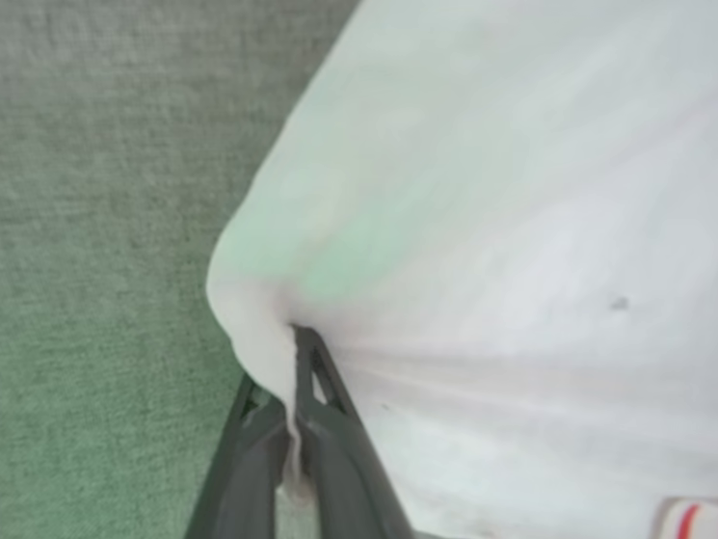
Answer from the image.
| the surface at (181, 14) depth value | 2.6 inches. |
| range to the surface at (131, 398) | 3.2 inches. |
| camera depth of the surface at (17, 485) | 3.2 inches. |
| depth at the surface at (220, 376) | 3.5 inches. |
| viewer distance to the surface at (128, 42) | 2.6 inches. |
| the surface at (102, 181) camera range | 2.7 inches. |
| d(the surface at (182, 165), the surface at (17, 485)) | 2.8 inches. |
